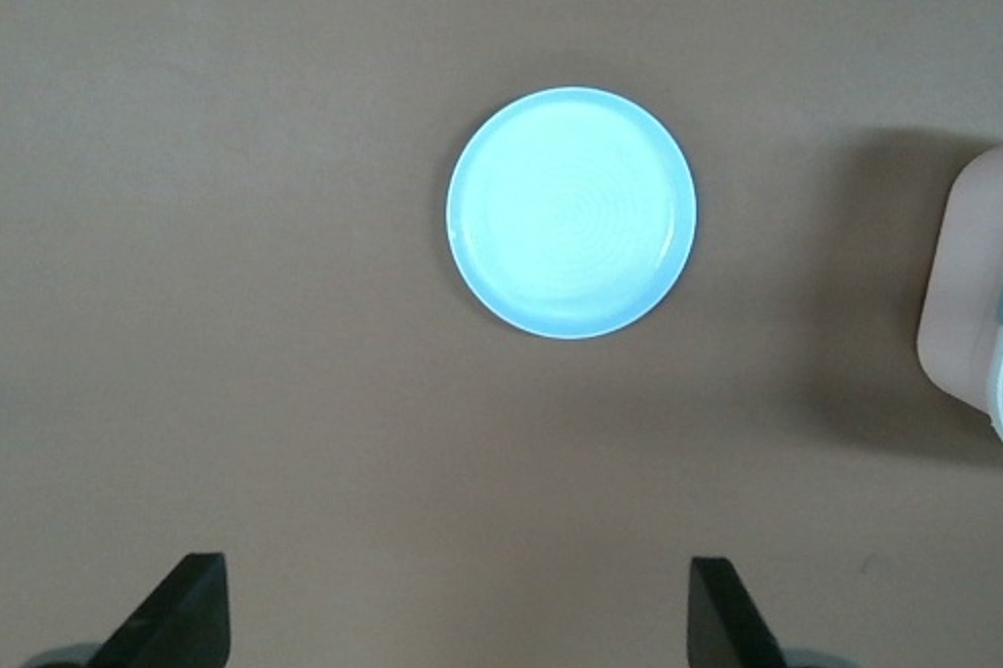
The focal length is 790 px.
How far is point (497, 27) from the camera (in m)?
0.579
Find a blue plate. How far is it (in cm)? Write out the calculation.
Pixel: (570, 196)
Edge pixels: (571, 87), (571, 338)
Span in the image = 338 - 87 = 251 px
Real span ≈ 18.6 cm
Distance = focal length · real span / span in the image = 790 · 18.6 / 251 = 58.5 cm
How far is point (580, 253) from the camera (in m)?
0.598
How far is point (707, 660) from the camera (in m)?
0.139
